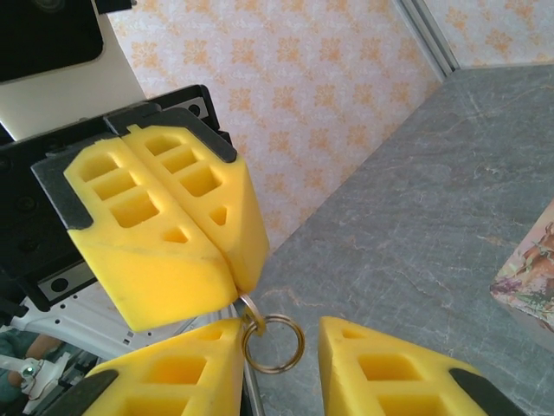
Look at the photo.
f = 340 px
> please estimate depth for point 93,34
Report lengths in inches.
About 4.5 in.
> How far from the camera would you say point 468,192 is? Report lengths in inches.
19.4 in from the camera.
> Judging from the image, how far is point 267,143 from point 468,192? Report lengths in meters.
About 0.415 m, straight-line.
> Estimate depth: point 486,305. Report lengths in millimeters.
The camera is 371 mm from point 486,305.
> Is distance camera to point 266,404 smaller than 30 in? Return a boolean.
True
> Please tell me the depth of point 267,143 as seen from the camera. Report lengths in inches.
It's roughly 29.5 in from the lens.
